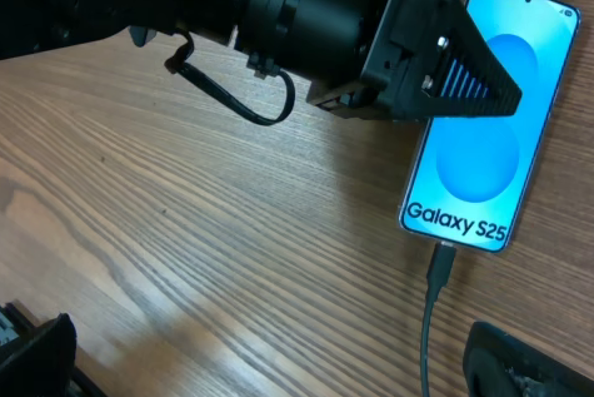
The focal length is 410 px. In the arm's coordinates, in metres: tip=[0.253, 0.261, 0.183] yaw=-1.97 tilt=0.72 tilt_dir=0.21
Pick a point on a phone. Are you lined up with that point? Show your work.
Phone: pixel (478, 153)
Going straight down, the gripper lands at: (403, 283)
Error right in the picture ≈ 0.048 m
Error up in the picture ≈ 0.077 m
Picture right, in the arm's axes = (cos(yaw), sin(yaw)) = (cos(-1.97), sin(-1.97)) = (-0.389, -0.921)
Picture up, in the arm's axes = (-sin(yaw), cos(yaw)) = (0.921, -0.389)
Move = error right × picture right + error up × picture up = 0.048 × (-0.389, -0.921) + 0.077 × (0.921, -0.389) = (0.052, -0.074) m
New position = tip + move = (0.253, 0.261) + (0.052, -0.074) = (0.305, 0.187) m
Distance to move = √(0.052² + (-0.074)²) = 0.090 m
Lined up (within 0.02 m)? 0.090 ≥ 0.02, so no
